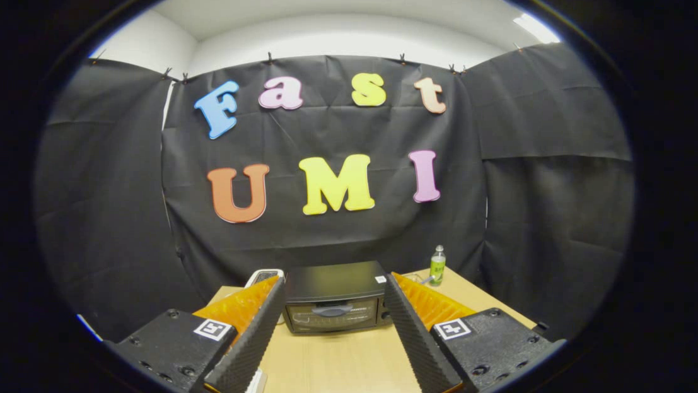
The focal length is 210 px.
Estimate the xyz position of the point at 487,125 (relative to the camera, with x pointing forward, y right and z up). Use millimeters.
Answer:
(980, 844, 498)

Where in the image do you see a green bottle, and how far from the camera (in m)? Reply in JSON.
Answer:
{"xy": [437, 265], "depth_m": 0.702}

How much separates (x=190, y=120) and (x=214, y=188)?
19.60 inches

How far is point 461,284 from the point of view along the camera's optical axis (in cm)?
69.3

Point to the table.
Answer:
[337, 366]

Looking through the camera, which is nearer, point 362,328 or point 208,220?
point 362,328

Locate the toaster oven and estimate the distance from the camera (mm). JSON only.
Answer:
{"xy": [336, 297], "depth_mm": 464}

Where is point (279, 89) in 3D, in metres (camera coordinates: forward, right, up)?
(0.912, -0.354, 0.652)

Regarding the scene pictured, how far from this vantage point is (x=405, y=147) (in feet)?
3.374

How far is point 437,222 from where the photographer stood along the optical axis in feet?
3.397

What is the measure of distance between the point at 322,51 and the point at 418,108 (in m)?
0.716

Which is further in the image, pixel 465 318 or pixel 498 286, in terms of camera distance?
pixel 498 286

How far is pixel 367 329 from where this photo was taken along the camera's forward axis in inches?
19.23

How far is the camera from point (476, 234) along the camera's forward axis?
3.415ft

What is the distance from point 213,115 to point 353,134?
761mm

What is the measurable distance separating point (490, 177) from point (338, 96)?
3.290ft

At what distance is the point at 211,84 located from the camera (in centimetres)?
82.7

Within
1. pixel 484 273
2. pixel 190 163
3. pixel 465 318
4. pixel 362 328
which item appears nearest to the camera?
pixel 465 318

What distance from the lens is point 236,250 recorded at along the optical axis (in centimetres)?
84.4

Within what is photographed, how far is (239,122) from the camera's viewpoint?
0.876m
